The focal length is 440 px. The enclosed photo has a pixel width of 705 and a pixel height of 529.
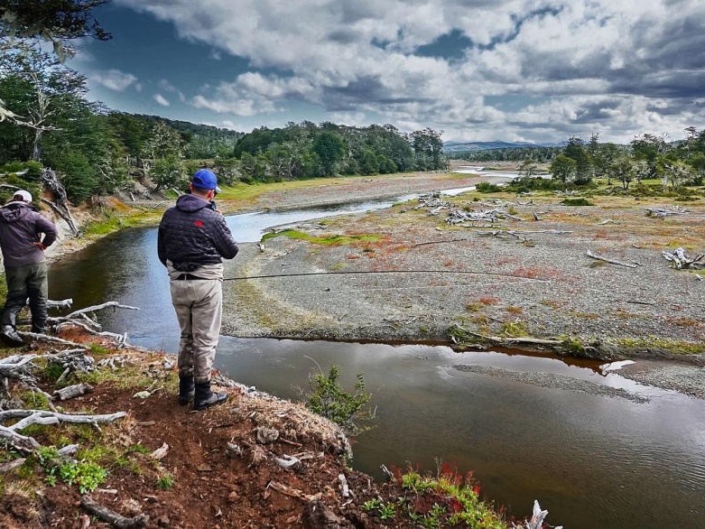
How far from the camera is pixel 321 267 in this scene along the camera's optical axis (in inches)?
1053

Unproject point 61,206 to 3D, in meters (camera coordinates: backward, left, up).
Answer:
(-36.85, 24.63, 4.93)

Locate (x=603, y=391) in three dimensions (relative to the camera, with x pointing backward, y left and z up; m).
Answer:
(-12.54, -7.16, -3.62)

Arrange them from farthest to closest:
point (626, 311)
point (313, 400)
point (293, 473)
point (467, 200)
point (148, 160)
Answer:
1. point (148, 160)
2. point (467, 200)
3. point (626, 311)
4. point (313, 400)
5. point (293, 473)

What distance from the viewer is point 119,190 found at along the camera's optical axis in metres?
58.1

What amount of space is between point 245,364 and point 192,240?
886 centimetres

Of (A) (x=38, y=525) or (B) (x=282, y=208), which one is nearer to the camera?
(A) (x=38, y=525)

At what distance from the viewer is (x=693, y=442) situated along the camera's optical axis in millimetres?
9940

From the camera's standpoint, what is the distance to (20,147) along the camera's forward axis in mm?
41673

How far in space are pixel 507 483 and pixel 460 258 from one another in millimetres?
19943

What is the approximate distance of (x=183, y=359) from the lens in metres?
6.71

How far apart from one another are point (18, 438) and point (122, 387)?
9.19 ft

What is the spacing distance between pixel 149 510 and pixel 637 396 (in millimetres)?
12619

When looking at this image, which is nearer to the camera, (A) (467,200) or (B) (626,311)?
(B) (626,311)

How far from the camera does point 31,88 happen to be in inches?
1652

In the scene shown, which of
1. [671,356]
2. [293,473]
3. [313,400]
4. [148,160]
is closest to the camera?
[293,473]

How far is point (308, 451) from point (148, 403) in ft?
9.03

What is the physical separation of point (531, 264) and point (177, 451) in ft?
76.7

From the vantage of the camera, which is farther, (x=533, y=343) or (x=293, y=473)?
(x=533, y=343)

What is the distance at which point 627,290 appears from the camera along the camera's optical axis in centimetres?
1997

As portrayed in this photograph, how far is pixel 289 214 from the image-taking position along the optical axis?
58.2m

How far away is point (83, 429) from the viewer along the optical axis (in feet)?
18.7

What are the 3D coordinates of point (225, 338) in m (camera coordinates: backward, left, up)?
(-16.79, 4.90, -2.83)
